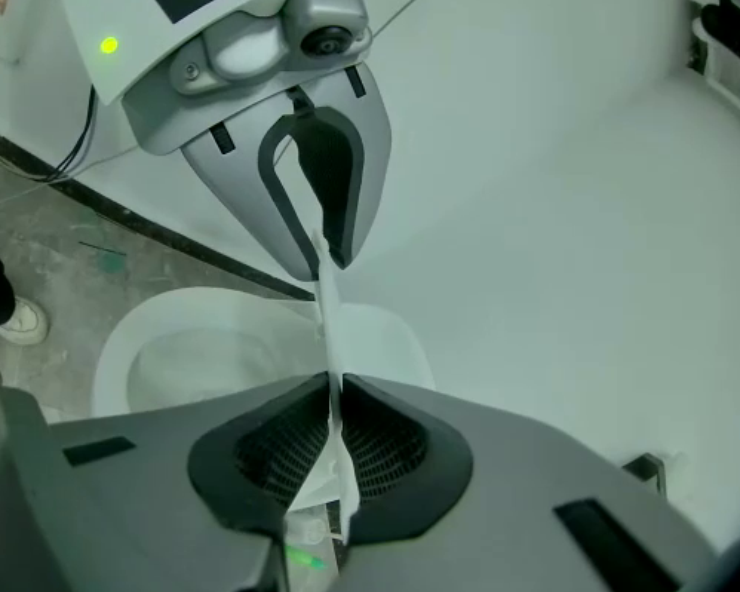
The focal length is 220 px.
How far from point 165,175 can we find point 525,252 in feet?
3.62

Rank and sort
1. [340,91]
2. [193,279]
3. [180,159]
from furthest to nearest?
[193,279] > [180,159] > [340,91]

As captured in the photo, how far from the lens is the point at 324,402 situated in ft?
0.33

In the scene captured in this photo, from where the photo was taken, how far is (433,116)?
0.47m

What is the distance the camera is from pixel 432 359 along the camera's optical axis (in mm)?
753

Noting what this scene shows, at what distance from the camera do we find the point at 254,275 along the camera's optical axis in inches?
34.27

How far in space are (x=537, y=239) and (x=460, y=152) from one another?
0.37m

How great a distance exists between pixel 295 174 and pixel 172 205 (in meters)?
0.41

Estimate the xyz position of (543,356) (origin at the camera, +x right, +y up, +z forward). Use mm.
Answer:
(498, -182, 568)

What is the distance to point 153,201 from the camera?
0.45 meters

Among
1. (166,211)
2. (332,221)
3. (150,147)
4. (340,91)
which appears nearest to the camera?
(150,147)

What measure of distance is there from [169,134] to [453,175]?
31.00 inches

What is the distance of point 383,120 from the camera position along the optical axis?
0.09 m

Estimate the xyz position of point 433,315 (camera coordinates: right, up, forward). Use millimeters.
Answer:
(223, -69, 782)

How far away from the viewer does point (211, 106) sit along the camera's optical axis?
5.0 cm

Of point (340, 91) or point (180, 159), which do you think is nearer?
point (340, 91)

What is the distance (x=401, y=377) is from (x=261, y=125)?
0.51 m

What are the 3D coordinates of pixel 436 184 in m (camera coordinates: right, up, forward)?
(0.232, 0.367, 0.690)

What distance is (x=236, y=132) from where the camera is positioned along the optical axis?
63 mm

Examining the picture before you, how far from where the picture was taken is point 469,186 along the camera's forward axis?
0.72 meters

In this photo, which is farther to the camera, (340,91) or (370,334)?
(370,334)

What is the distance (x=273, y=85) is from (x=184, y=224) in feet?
2.59
